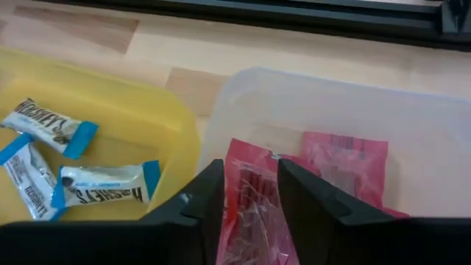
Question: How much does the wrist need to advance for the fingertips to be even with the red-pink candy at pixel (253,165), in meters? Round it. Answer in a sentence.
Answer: The gripper's remaining advance to be level with the red-pink candy at pixel (253,165) is 0.02 m.

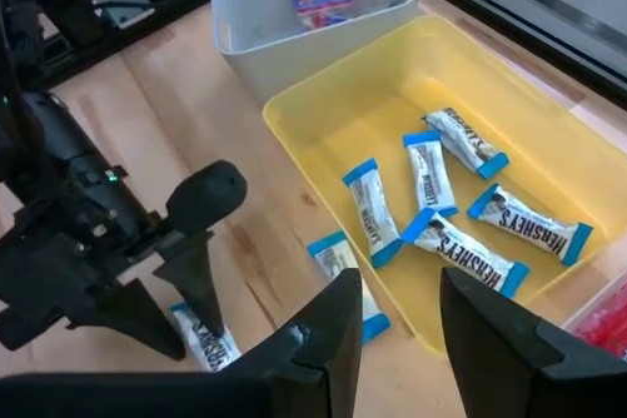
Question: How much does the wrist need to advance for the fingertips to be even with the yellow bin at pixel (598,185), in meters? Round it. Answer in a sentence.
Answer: The gripper's remaining advance to be level with the yellow bin at pixel (598,185) is 0.20 m.

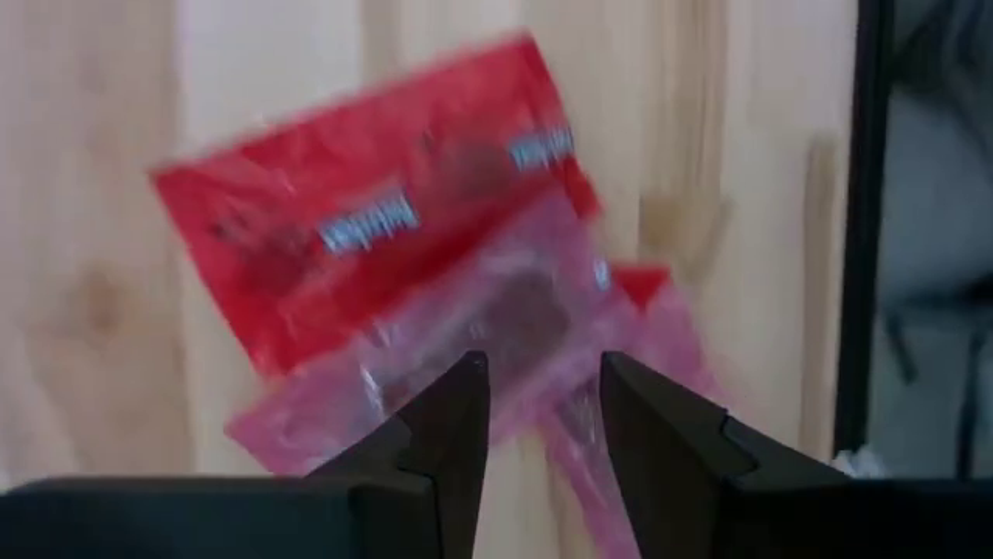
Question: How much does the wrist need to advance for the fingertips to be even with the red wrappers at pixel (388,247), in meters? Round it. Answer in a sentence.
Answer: The gripper's remaining advance to be level with the red wrappers at pixel (388,247) is 0.04 m.

